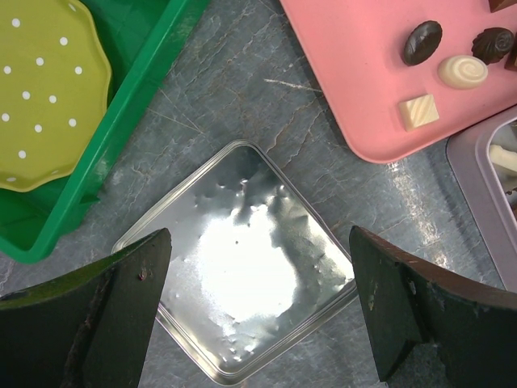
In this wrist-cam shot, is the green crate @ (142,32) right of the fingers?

no

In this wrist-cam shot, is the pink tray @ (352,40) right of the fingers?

yes

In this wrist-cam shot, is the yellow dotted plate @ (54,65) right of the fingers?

no

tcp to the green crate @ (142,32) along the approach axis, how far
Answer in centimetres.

approximately 21.8 centimetres

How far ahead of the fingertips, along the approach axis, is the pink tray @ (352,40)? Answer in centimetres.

approximately 20.0 centimetres

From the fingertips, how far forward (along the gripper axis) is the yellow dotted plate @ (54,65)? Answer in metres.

approximately 0.196 metres

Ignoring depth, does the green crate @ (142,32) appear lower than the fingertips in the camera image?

no

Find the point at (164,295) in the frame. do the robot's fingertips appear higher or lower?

higher

